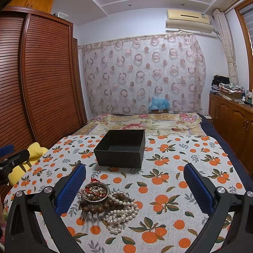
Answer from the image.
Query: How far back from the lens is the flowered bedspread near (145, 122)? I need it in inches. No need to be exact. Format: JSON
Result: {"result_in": 54}
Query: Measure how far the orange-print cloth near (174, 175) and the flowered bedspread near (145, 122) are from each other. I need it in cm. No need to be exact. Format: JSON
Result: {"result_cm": 111}
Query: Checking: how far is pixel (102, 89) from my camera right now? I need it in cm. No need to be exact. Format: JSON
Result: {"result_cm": 225}
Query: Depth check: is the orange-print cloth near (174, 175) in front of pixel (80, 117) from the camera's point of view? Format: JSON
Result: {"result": true}
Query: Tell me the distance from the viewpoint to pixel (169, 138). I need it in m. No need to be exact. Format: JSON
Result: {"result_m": 0.42}
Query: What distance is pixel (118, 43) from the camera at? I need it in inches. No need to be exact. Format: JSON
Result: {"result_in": 73}
